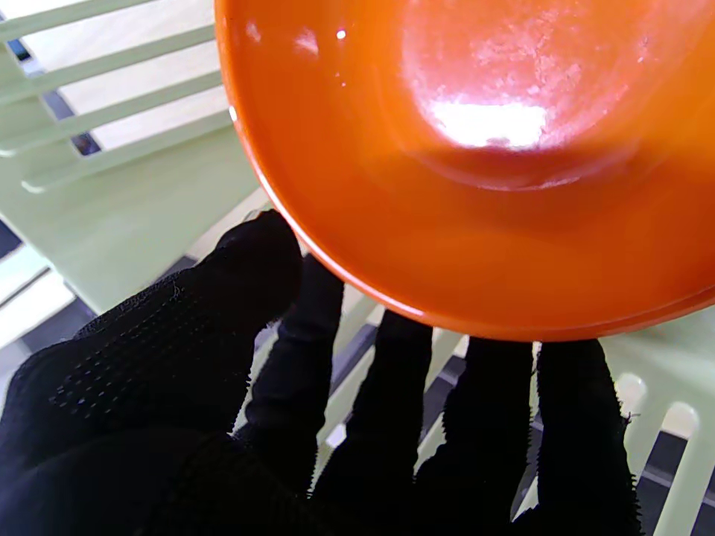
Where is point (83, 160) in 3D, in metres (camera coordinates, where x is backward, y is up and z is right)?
(-0.194, 0.052, -0.132)

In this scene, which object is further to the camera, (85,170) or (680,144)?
(85,170)

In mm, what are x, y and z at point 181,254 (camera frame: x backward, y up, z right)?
(-216, 7, -94)

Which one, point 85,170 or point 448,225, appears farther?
point 85,170

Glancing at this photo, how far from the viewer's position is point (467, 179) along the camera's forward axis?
0.433ft

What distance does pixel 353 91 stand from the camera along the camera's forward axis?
13.2 centimetres

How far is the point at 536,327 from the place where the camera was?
9.6 cm

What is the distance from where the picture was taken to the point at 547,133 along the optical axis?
0.125 m

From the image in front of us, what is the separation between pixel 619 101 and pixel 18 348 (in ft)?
3.095

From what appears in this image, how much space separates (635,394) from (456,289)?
0.119 metres

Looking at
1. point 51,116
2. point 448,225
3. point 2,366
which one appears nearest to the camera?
point 448,225

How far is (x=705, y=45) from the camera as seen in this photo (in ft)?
0.351

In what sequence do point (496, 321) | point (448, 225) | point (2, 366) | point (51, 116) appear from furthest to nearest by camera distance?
point (2, 366)
point (51, 116)
point (448, 225)
point (496, 321)

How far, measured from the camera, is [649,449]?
6.23 inches

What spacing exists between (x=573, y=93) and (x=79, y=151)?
0.691 ft

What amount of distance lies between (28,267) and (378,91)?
2.690m

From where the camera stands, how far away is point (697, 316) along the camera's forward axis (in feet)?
0.514

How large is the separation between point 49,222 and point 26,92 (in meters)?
0.064

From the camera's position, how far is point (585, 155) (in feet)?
0.400

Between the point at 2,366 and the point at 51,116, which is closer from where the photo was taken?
the point at 51,116

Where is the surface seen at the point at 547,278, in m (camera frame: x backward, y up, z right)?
(-0.107, -0.003, 0.050)

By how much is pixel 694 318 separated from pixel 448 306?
12.1 cm

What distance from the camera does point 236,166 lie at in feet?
0.777
